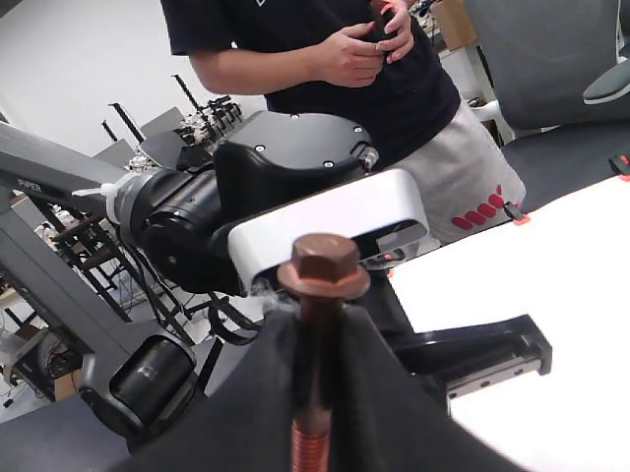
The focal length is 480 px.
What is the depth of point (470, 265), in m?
0.62
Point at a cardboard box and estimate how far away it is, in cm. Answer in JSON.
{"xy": [451, 17], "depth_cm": 202.5}
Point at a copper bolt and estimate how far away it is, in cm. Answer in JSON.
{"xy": [322, 274], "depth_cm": 10.1}
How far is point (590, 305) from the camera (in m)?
0.46
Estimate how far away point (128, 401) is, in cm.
47.0
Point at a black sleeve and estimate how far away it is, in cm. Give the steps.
Position in the image: (198, 24)
Edge pixels: (169, 28), (227, 20)
Span in pixels = √((227 − 169)² + (28 − 20)²) = 59 px
Actual span ≈ 10.3 cm
Distance = focal length × actual span ÷ span in pixels = 480 × 10.3 ÷ 59 = 83.8 cm
